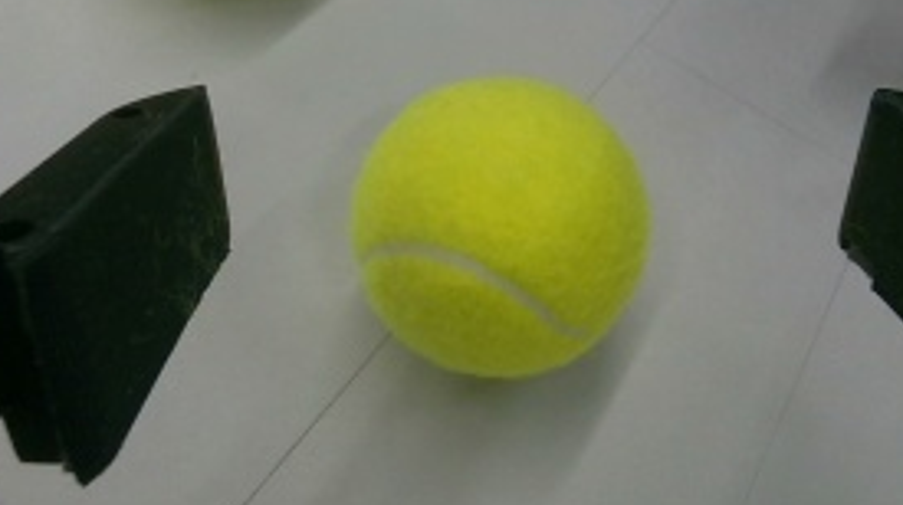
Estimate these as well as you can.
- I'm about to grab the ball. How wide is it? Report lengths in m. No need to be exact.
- 0.06m
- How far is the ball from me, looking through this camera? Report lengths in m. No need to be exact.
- 0.13m
